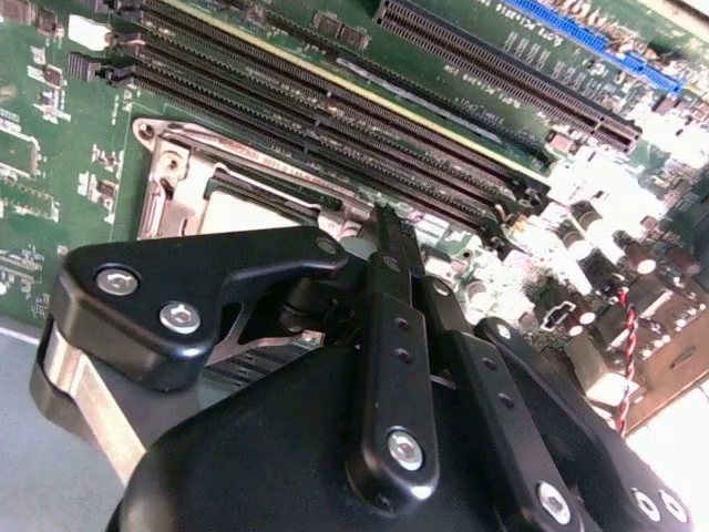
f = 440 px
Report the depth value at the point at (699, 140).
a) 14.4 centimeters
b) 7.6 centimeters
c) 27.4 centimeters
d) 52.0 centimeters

a

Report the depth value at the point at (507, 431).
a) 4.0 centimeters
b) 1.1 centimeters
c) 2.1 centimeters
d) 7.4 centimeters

d

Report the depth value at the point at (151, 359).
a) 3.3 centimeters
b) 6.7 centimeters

b

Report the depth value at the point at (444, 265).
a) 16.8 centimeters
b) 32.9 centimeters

a

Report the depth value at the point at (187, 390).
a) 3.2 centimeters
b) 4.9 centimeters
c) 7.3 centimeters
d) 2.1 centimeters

c

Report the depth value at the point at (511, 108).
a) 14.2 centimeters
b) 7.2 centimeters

a

